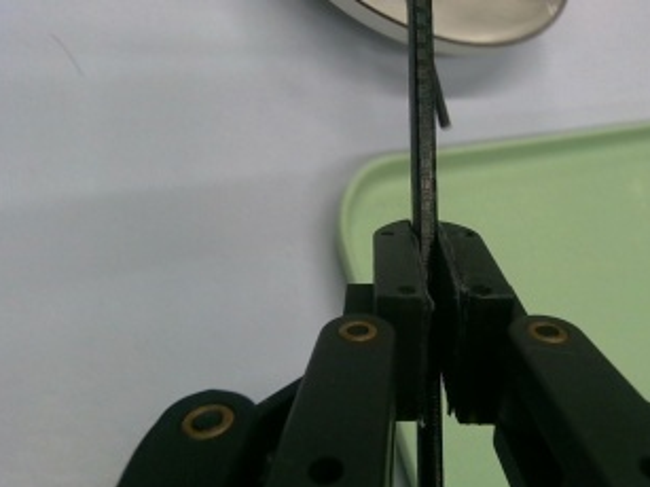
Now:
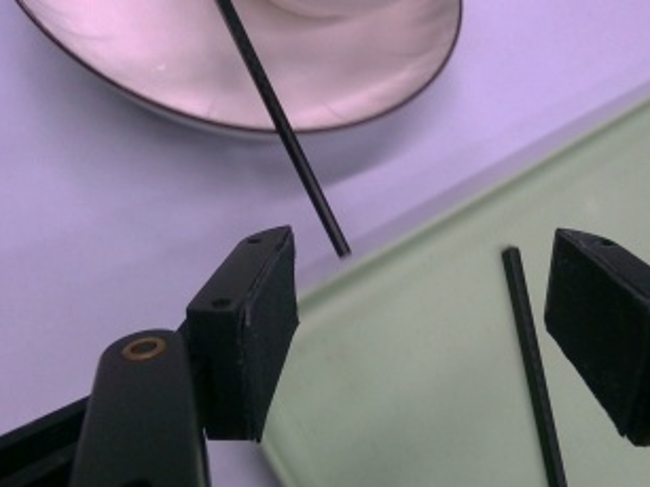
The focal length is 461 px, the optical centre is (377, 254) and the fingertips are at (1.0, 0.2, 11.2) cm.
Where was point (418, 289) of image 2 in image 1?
[480, 197]
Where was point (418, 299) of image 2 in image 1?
[478, 205]
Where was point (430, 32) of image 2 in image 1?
[537, 6]
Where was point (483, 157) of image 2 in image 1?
[554, 123]
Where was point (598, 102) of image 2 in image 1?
out of view
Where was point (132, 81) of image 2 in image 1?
out of view
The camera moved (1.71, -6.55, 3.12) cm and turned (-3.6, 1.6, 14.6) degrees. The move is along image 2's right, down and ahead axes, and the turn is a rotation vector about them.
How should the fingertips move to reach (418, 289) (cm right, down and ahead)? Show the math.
Match in image 1: (480, 197)
Lens distortion: small
Without the rotation = (480, 197) rotated by (3.6, -1.6, -14.6) degrees = (446, 145)
Disparity in y = 145 - 289 = -144 px
Pixels from centre = 145 - 254 = -109 px
Depth = (focal length × move down - pixels from centre × move ahead) / disparity = (461 × (-6.55) - (-109) × 3.12) / (-144) = (-3019.55 - (-340.08)) / (-144) = -2679.47 / (-144) = 18.6 cm
Right of the camera = (x - centre x) × depth / focal length = (418 - 377) × 18.6 / 461 = 1.7 cm
Down from the camera = (y - centre y) × depth / focal length = (289 - 254) × 18.6 / 461 = 1.4 cm
Offset = (right, down, depth) - fingertips = (1.7, 1.4, 18.6) - (1.0, 0.2, 11.2) = (0.7, 1.2, 7.4) cm
Between the fingers? no
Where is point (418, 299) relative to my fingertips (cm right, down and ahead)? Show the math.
Match in image 1: (478, 205)
Lens distortion: small
Without the rotation = (478, 205) rotated by (3.6, -1.6, -14.6) degrees = (446, 154)
Disparity in y = 154 - 299 = -145 px
Pixels from centre = 154 - 254 = -100 px
Depth = (focal length × move down - pixels from centre × move ahead) / disparity = (461 × (-6.55) - (-100) × 3.12) / (-145) = (-3019.55 - (-312)) / (-145) = -2707.55 / (-145) = 18.7 cm
Right of the camera = (x - centre x) × depth / focal length = (418 - 377) × 18.7 / 461 = 1.7 cm
Down from the camera = (y - centre y) × depth / focal length = (299 - 254) × 18.7 / 461 = 1.8 cm
Offset = (right, down, depth) - fingertips = (1.7, 1.8, 18.7) - (1.0, 0.2, 11.2) = (0.7, 1.6, 7.5) cm
Between the fingers? no
